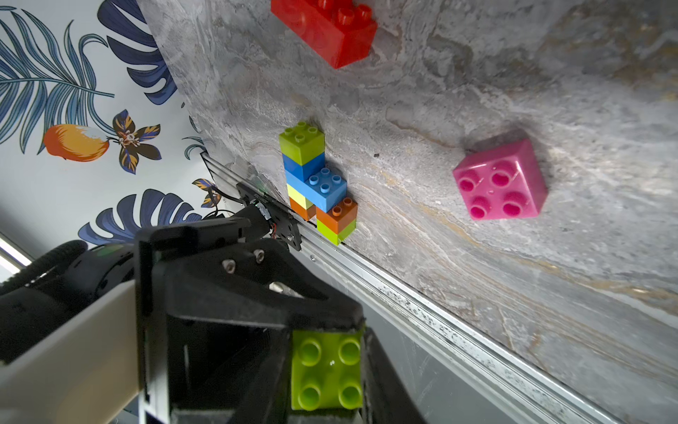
**Question:** Estimate the camera's range to the longer red brick at pixel [327, 25].
**Answer:** roughly 13.2 centimetres

**Question:** Tell me how far into the scene the pink brick at pixel [500, 179] sits, measured from the camera.
**Answer:** roughly 11.7 centimetres

**Question:** What's the camera depth reading for the spot at [360, 178]?
**Answer:** roughly 22.1 centimetres

**Question:** In this image, is the spot at [395, 25] over 6 centimetres away from the camera? Yes or no?
**Answer:** yes

**Question:** For this photo, is the spot at [350, 230] or the spot at [334, 79] closer to the camera?
**Answer:** the spot at [334, 79]

**Question:** Can you tell how far the spot at [102, 28] is from the camera?
**Answer:** roughly 43.8 centimetres

